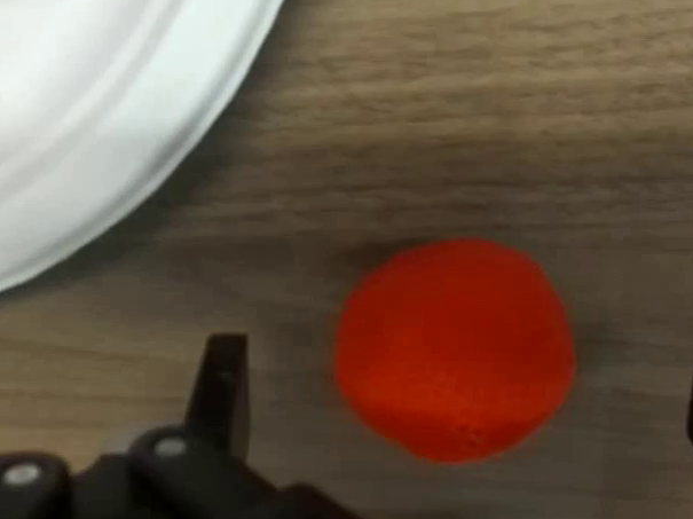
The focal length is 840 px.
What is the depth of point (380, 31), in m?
0.168
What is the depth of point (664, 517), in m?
0.203
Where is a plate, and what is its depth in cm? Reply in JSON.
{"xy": [37, 50], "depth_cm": 16.6}
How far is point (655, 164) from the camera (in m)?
0.176
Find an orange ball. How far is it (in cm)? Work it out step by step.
Pixel: (456, 347)
Edges: (357, 415), (551, 286)
Apparent size = √((551 − 357)² + (415 − 286)²) = 233 px
Physical size ≈ 4.3 cm
Depth = focal length × physical size / apparent size = 840 × 4.3 / 233 = 15.5 cm
